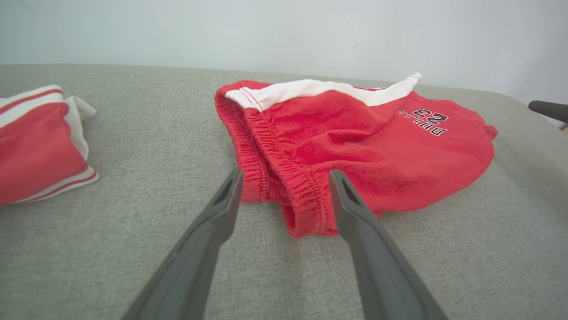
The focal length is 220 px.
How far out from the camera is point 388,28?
44.2 centimetres

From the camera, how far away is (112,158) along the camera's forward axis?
0.500 ft

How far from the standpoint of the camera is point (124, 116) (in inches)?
7.25

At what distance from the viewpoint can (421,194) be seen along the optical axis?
0.151 m

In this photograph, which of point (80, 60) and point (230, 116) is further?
point (80, 60)

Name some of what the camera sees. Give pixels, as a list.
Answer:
- shorts [364, 146]

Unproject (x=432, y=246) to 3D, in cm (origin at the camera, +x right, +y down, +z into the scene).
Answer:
(10.7, 6.7, 14.9)

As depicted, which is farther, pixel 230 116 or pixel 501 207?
pixel 501 207

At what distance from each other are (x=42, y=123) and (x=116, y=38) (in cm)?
32.5

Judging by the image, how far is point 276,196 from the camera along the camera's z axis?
0.139 m

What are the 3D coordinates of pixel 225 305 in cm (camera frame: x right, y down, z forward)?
(-2.9, 7.8, 10.8)

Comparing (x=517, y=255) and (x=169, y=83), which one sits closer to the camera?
(x=517, y=255)

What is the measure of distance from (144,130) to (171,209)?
8.0 cm

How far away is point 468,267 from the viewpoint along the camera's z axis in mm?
144

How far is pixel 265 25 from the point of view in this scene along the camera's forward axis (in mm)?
390

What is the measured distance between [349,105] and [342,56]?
1.147 ft

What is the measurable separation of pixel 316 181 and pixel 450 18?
0.571 meters

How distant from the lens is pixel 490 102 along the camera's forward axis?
38.7 centimetres
